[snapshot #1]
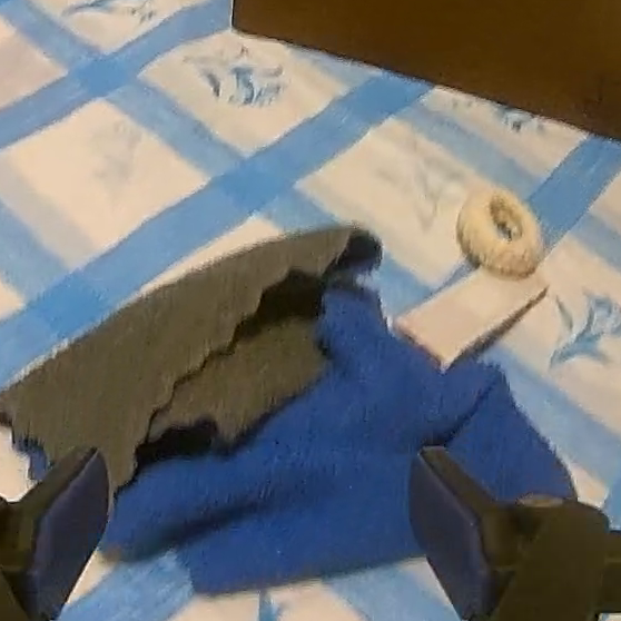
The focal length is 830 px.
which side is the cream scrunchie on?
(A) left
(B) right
B
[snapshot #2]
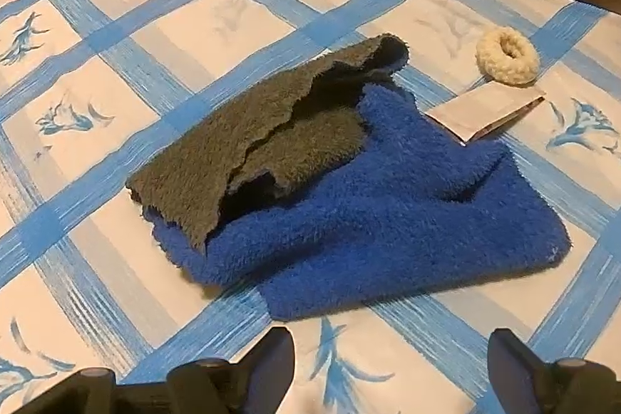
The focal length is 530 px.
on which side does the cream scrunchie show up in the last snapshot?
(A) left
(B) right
B
